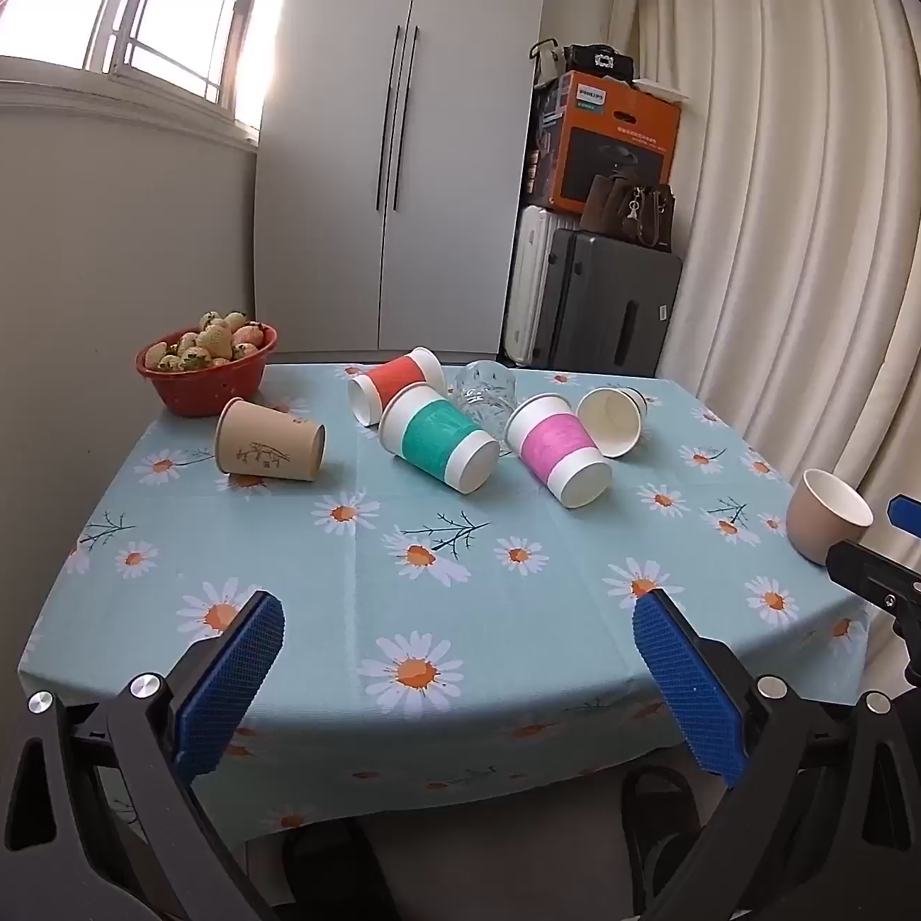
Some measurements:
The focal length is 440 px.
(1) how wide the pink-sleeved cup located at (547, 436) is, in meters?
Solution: Just about 0.060m.
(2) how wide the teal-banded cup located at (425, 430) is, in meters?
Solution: Just about 0.060m.
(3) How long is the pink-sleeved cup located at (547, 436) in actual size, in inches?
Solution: It's 4.3in long.
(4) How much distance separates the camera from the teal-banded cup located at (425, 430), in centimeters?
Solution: That's 36.7cm.
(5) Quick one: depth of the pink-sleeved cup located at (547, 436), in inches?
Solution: 15.0in or so.
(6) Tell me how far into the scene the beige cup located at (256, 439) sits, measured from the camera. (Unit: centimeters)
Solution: The beige cup located at (256, 439) sits about 33.6cm away.
